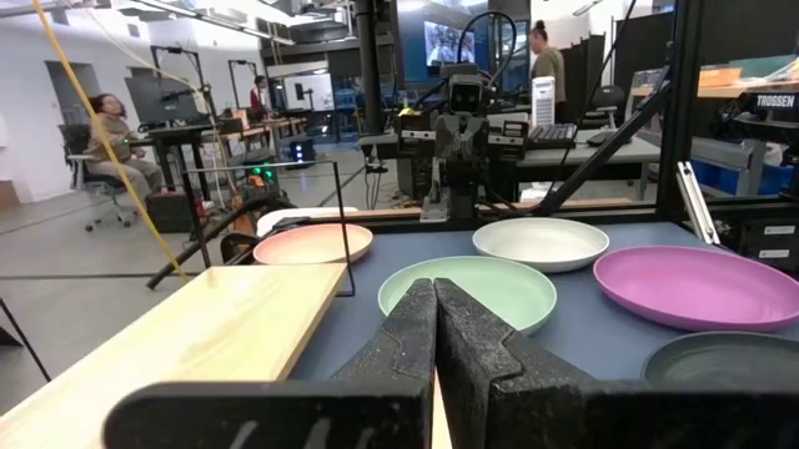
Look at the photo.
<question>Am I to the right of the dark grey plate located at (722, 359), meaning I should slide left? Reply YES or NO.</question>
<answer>NO.</answer>
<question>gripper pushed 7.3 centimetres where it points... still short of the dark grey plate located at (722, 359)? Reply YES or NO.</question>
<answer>YES.</answer>
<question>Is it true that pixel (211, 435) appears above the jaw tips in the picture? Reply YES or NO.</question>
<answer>NO.</answer>
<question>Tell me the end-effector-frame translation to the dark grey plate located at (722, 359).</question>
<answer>25.1 centimetres to the right / 15.8 centimetres down / 17.6 centimetres forward.</answer>
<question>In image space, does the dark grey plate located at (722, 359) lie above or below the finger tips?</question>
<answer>Below.</answer>
